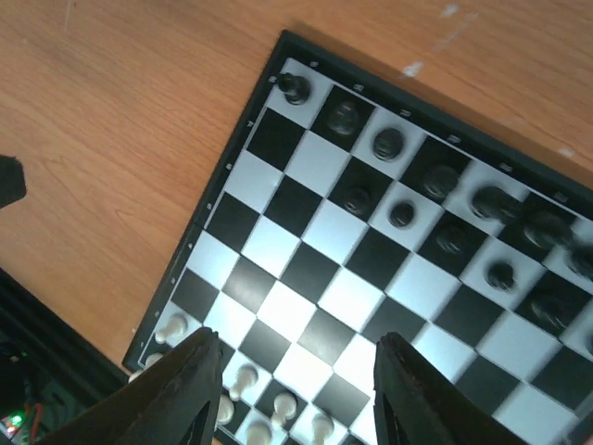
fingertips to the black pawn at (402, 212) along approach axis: 5 in
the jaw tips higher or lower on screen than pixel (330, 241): Lower
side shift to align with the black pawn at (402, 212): Right by 2 in
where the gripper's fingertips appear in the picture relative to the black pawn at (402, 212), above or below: Below
